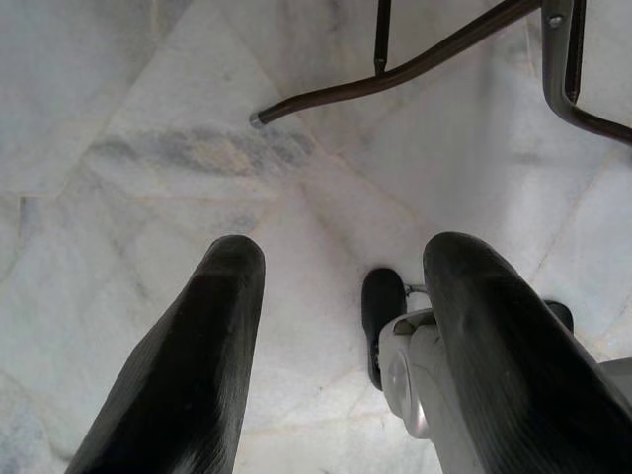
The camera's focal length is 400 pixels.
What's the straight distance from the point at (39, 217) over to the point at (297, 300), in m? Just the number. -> 0.462
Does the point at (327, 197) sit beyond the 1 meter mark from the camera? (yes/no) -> no
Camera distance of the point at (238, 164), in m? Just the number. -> 0.660
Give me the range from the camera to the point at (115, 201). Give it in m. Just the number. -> 0.673
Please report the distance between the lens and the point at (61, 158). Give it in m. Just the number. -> 0.677
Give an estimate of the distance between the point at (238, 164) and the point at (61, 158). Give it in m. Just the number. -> 0.303
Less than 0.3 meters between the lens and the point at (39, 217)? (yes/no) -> no
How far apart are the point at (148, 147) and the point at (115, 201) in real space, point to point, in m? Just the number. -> 0.107
